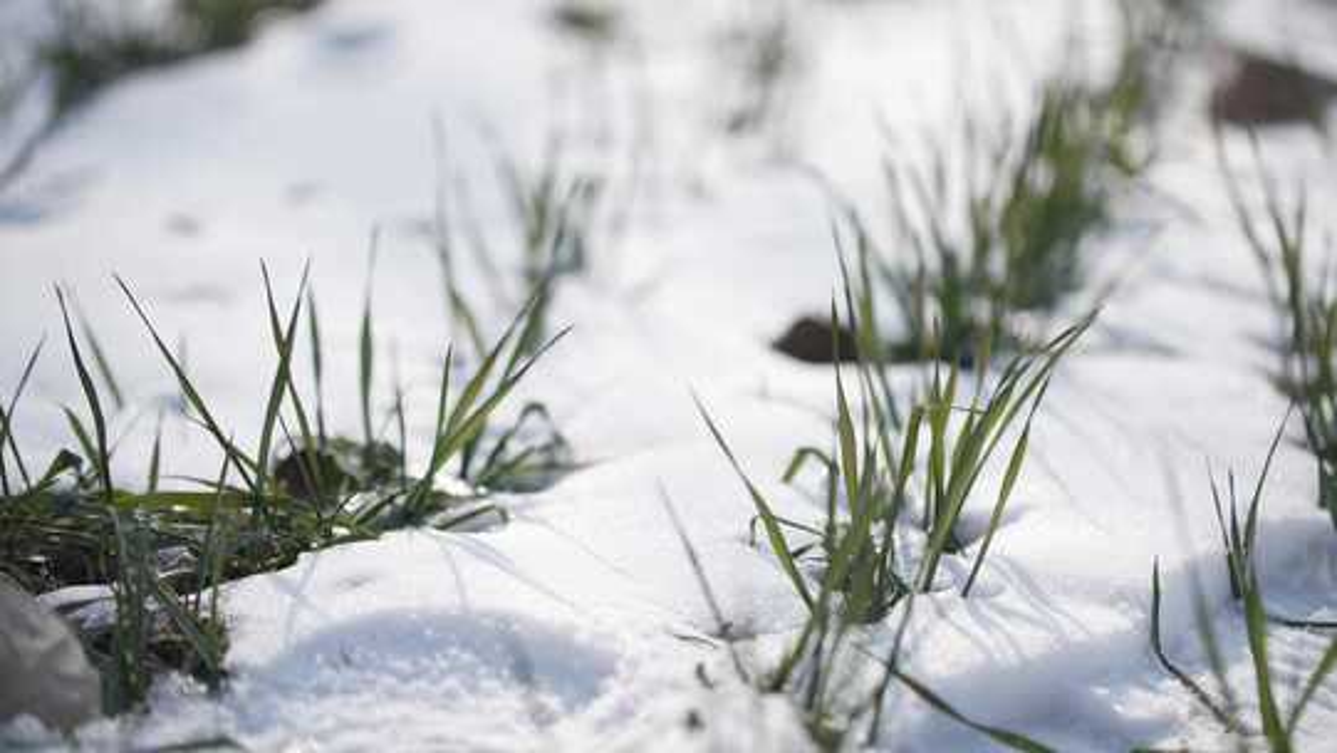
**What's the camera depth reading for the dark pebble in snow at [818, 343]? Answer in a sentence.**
The z-distance from the camera to the dark pebble in snow at [818, 343] is 65.5 cm.

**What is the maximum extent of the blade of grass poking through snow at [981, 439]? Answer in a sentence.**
The object referred to as the blade of grass poking through snow at [981, 439] is roughly 10.8 cm long.

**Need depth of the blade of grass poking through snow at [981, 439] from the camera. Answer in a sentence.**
As far as I can tell, the blade of grass poking through snow at [981, 439] is 43.7 cm from the camera.

